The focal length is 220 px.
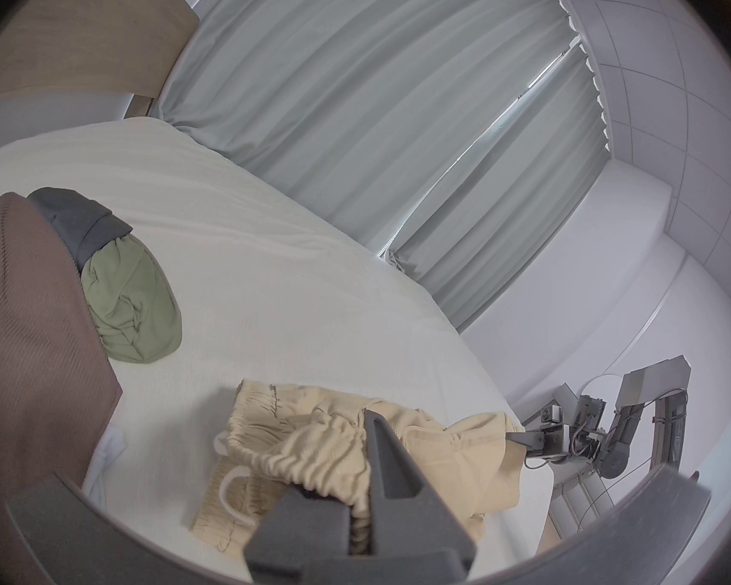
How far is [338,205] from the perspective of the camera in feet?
3.709

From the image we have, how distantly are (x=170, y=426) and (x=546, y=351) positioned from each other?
2451 millimetres

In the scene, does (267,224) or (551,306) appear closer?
(267,224)

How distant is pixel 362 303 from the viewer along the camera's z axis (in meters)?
0.596

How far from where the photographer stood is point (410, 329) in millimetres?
712

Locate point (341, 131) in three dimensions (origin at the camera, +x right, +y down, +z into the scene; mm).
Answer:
(-105, -755, 898)

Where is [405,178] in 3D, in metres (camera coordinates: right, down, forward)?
(0.225, -0.624, 1.130)

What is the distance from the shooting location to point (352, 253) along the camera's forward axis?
3.148 ft

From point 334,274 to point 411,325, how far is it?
32.4 centimetres

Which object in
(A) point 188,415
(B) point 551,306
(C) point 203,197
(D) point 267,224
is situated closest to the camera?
(A) point 188,415

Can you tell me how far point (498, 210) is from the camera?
4.708 ft

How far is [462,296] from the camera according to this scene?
1.846 meters

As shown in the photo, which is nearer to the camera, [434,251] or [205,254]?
[205,254]

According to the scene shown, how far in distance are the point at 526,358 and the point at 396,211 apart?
5.920 feet

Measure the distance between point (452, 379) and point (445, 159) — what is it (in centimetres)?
114.0

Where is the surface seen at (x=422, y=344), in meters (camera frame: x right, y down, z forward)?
(0.180, 0.164, 0.676)

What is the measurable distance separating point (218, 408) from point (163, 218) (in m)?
0.320

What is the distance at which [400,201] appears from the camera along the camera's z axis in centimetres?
120.8

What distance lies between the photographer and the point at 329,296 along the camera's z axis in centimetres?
49.5

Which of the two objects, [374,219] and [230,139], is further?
[374,219]

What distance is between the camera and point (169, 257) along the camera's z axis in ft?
0.777

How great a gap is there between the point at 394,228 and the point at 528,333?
1642 millimetres

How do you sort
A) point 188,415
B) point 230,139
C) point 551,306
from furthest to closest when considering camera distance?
1. point 551,306
2. point 230,139
3. point 188,415
